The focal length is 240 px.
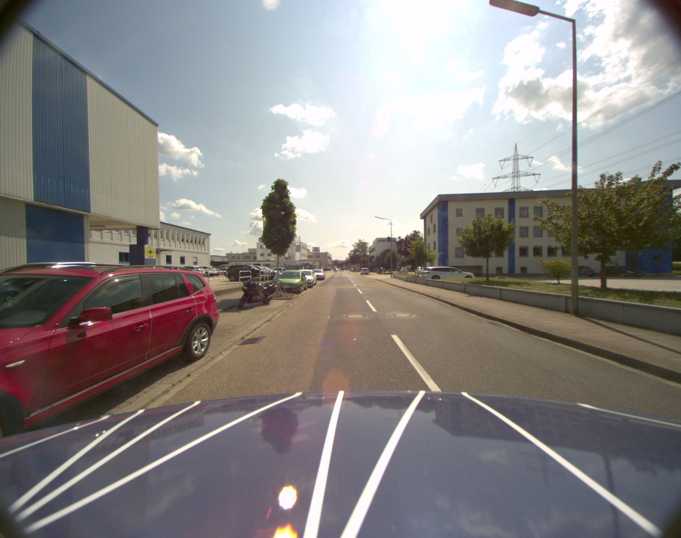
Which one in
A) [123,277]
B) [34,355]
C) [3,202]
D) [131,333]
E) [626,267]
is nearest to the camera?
[34,355]

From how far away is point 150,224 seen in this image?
1444 centimetres

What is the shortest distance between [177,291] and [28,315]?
161 centimetres

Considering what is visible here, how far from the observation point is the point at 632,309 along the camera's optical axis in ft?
18.3

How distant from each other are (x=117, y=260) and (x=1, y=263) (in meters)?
22.4

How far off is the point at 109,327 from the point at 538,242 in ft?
161

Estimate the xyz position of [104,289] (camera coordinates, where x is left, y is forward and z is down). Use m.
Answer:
(2.80, 2.82, 0.22)

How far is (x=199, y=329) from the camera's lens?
453 cm

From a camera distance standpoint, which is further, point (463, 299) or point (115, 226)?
point (115, 226)

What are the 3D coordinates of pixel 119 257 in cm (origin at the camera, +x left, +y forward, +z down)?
(2505, 2700, -158)

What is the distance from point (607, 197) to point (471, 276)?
21.7ft

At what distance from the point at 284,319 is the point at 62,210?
1068 cm

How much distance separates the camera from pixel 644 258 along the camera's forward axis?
33.1m

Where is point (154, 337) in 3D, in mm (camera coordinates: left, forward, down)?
(2535, 3240, 890)

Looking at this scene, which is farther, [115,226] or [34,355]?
[115,226]

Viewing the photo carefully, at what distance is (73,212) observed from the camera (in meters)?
10.4

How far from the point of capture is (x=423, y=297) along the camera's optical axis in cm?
1076

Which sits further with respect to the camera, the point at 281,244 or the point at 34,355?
the point at 281,244

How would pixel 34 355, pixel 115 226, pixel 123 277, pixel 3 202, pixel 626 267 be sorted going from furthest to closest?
pixel 626 267
pixel 115 226
pixel 3 202
pixel 123 277
pixel 34 355

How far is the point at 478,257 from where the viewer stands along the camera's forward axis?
37348 mm

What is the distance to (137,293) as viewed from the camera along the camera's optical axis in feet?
10.4

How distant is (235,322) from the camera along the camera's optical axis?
303 inches

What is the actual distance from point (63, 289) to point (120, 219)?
1340 cm
